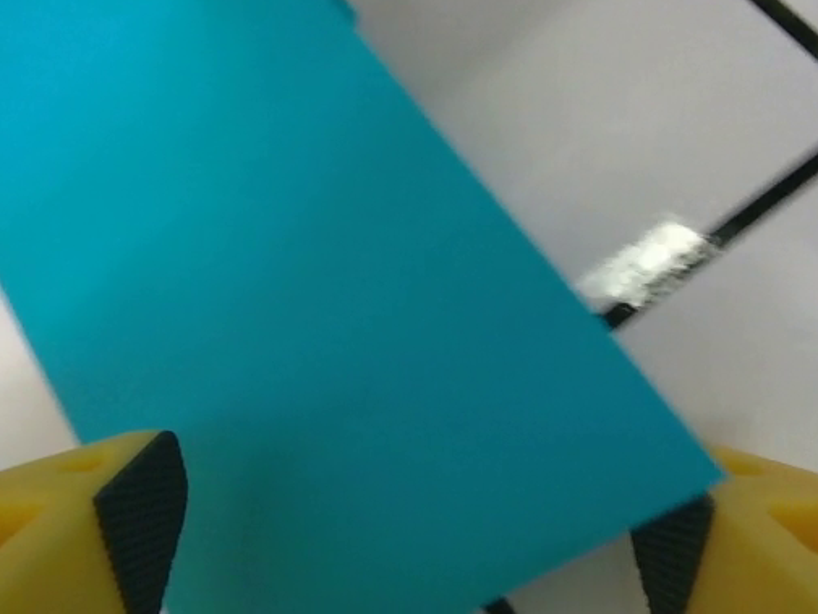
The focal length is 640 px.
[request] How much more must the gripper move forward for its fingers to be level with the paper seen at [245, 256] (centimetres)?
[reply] 2.1 cm.
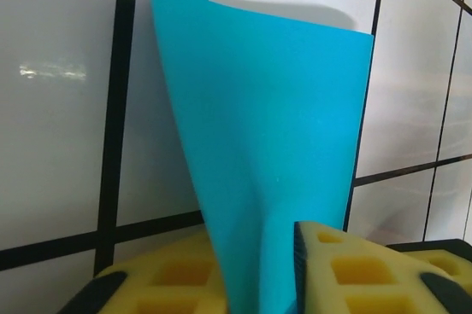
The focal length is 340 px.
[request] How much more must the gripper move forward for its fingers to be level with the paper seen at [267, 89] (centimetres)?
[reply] 2.2 cm.
